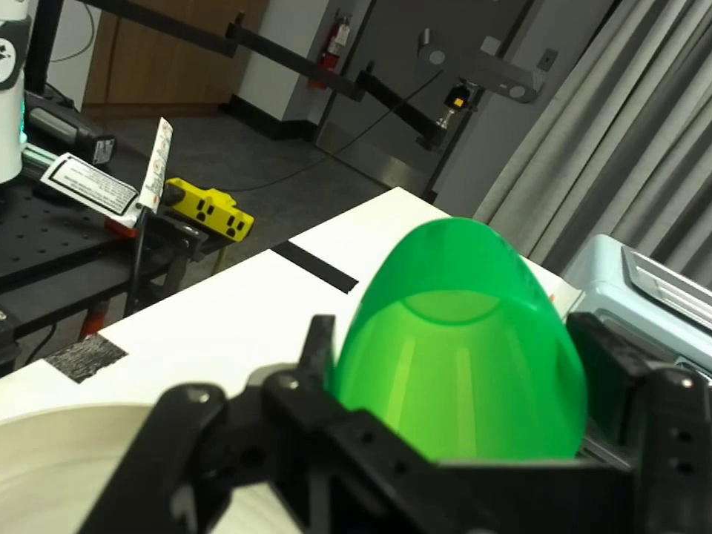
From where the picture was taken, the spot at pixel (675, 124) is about 2154 millimeters away.
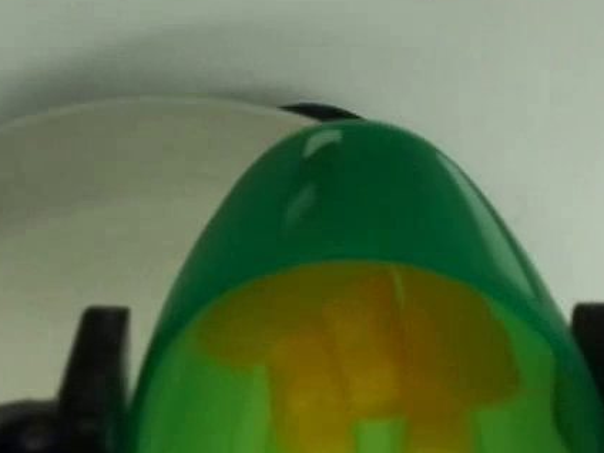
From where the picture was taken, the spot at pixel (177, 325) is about 161 millimeters away.
